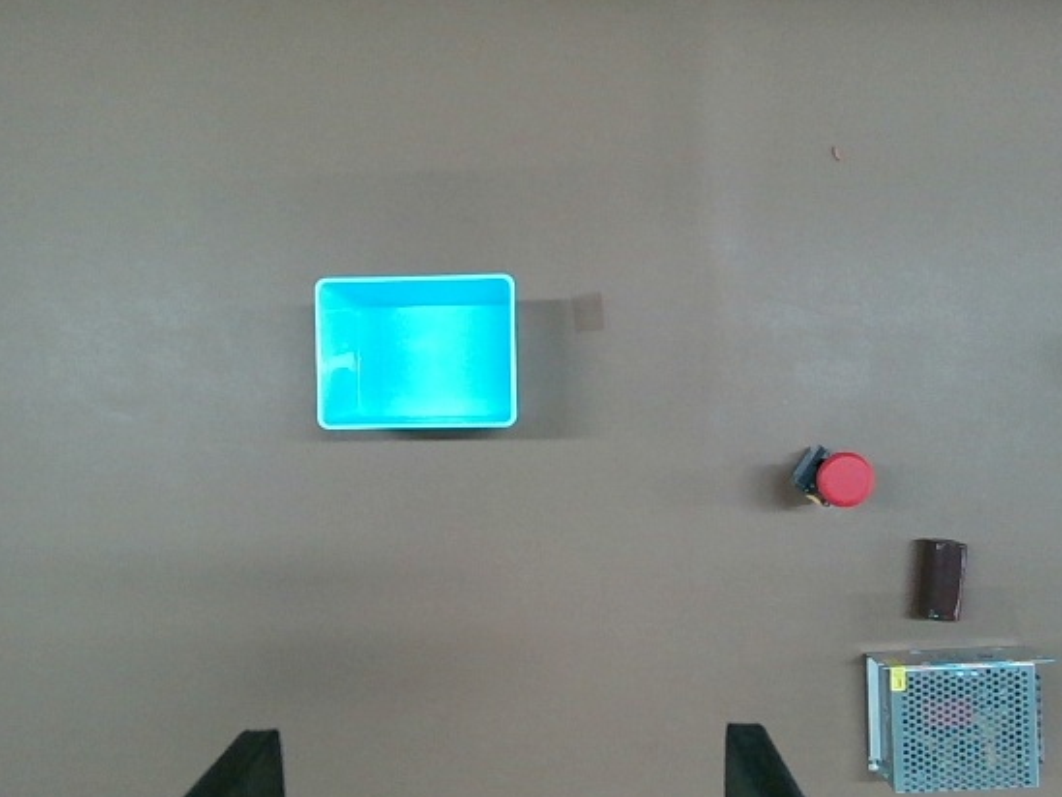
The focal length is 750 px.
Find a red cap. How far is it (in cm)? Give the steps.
Location: (844, 476)
Opposite edges: (817, 478), (873, 478)
Size in pixels = 873 - 817 = 56 px
True size ~ 3.9 cm
Depth = focal length * true size / size in pixels = 750 * 3.9 / 56 = 52.2 cm
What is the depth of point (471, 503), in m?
0.606
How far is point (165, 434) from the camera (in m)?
0.614
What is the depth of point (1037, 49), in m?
0.574
